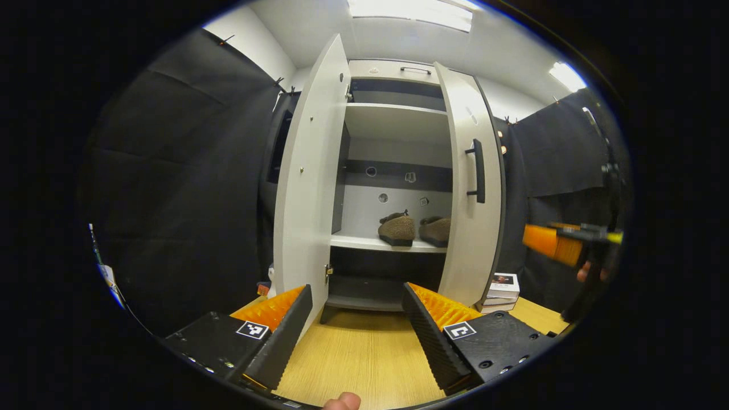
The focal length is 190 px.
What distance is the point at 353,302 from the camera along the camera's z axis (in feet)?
1.513

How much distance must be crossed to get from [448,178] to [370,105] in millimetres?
456

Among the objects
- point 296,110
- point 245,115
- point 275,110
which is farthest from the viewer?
point 275,110

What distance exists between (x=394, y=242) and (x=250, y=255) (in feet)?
2.578

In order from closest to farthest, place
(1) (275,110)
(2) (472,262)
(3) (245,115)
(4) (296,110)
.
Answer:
(4) (296,110) < (2) (472,262) < (3) (245,115) < (1) (275,110)

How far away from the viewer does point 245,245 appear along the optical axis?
77.0 centimetres

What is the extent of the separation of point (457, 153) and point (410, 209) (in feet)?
1.387

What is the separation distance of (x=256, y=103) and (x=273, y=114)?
8.13 inches

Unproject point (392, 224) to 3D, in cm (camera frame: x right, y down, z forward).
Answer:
(7.3, 4.5, 44.3)

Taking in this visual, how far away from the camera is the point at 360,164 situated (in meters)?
0.707

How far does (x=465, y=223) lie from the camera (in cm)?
31.5

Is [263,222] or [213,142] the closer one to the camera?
[213,142]

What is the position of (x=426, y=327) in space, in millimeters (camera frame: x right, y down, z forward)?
(38, 81, 82)

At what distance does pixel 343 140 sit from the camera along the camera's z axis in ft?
1.949

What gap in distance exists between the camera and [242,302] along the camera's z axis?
0.683 meters

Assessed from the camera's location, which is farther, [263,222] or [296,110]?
[263,222]

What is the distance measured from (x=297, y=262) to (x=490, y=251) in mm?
458

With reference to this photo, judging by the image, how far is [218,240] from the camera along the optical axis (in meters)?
0.601

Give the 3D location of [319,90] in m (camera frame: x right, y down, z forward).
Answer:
(-0.076, -0.238, 0.255)

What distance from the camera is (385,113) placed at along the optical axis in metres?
0.496

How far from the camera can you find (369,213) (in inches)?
28.29

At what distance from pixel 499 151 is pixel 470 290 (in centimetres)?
44.6

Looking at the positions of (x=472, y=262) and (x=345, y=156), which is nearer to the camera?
(x=472, y=262)
